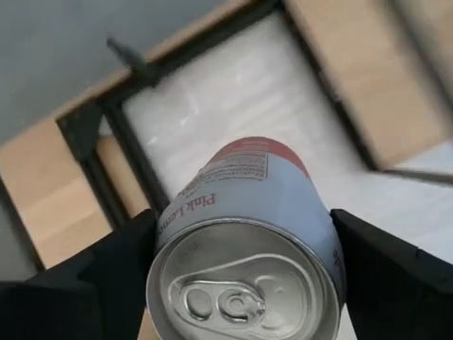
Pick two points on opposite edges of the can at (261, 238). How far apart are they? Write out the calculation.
Actual size ≈ 5.2 cm
Opposite edges: (158, 238), (338, 238)
Size in the image = 338 - 158 = 180 px
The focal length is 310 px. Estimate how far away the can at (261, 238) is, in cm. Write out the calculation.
Distance = focal length × actual size / size in the image = 310 × 5.2 / 180 = 9.0 cm
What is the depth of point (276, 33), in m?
0.332
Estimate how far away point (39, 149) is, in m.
0.376
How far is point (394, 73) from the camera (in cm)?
27.2
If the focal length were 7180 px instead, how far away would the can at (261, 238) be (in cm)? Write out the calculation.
Distance = focal length × actual size / size in the image = 7180 × 5.2 / 180 = 207.4 cm
